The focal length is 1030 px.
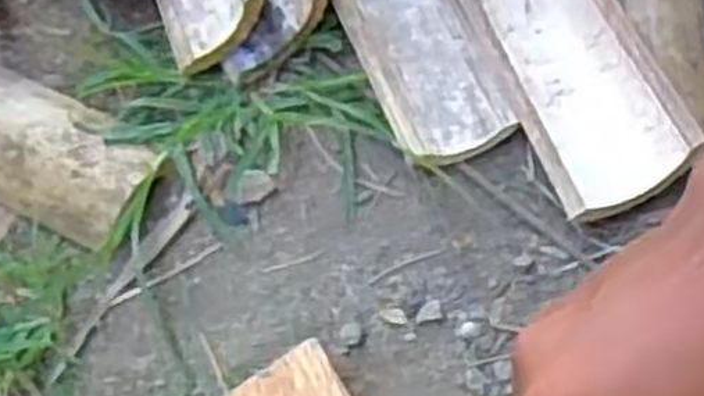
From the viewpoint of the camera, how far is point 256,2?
546mm

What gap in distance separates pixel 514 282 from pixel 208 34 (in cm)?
21.1

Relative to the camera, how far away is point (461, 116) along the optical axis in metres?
0.55

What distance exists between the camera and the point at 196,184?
21.79 inches

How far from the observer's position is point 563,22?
0.57m

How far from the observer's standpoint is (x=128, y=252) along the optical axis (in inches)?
21.50

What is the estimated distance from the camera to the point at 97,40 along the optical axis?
0.60 metres

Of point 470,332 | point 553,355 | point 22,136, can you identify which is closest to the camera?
point 553,355

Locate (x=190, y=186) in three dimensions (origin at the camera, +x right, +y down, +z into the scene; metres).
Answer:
(-0.084, -0.006, 0.552)

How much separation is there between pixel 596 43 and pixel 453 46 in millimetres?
77

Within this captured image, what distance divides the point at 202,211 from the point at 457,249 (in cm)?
13.6

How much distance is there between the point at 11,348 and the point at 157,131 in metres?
0.13

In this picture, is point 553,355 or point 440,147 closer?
point 553,355

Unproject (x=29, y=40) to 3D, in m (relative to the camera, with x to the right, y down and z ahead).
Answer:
(-0.186, -0.091, 0.620)

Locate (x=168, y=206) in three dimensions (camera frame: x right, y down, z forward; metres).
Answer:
(-0.096, 0.005, 0.554)

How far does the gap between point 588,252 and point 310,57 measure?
184mm

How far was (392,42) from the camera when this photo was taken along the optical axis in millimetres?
573

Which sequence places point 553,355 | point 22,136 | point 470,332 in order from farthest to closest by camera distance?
point 22,136 → point 470,332 → point 553,355

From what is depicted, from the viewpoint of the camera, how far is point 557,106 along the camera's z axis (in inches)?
21.33

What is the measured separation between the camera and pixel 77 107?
578mm

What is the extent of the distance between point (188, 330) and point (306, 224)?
81 millimetres

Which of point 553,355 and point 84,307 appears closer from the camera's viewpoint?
point 553,355

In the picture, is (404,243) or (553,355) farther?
(404,243)
